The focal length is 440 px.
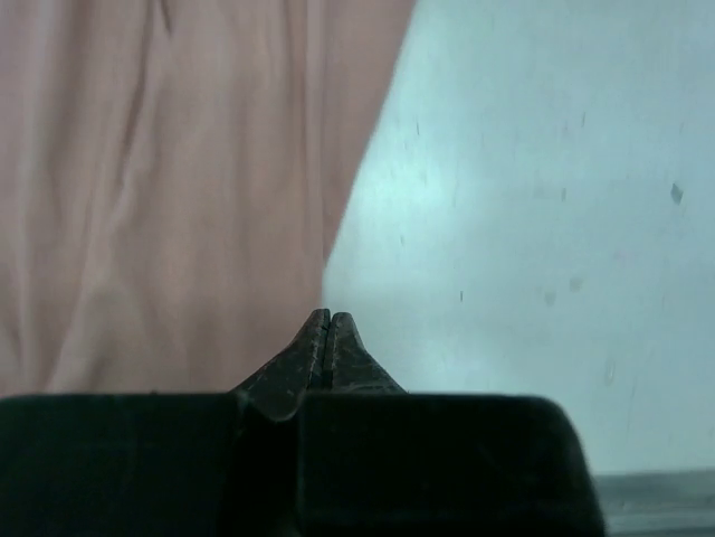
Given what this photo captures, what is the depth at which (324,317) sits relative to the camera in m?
0.138

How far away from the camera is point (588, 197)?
0.742ft

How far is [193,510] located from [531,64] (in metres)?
0.251

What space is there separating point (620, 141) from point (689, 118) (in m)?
0.037

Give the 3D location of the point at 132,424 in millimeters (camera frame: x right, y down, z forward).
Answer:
(-17, 12, 33)

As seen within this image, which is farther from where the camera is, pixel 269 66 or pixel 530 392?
pixel 530 392

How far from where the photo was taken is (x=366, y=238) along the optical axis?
0.736 ft

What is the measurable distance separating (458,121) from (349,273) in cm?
9.6

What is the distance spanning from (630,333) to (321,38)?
0.712 feet

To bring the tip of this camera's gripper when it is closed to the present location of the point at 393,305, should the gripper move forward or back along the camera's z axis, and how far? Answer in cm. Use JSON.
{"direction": "forward", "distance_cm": 7.8}

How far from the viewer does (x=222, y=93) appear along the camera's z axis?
0.205 metres

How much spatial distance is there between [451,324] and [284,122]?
0.131 meters

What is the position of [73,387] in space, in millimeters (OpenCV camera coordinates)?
(-134, 56, 210)

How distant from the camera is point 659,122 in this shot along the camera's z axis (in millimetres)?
224

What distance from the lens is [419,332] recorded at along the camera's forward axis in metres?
0.229

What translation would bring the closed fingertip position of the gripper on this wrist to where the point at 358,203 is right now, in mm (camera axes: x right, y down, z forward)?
(10, -52, 73)

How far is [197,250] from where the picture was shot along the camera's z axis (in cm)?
21.0

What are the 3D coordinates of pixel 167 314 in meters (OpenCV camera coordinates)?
(-0.088, 0.020, 0.212)

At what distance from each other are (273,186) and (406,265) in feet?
0.255

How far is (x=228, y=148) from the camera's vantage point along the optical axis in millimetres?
207

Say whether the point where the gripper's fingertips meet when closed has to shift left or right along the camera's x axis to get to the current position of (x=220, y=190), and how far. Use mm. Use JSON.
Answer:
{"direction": "left", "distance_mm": 55}

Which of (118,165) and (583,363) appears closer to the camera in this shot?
(118,165)

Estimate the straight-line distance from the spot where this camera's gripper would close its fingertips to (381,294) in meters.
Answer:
0.081

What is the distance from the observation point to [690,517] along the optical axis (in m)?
0.230
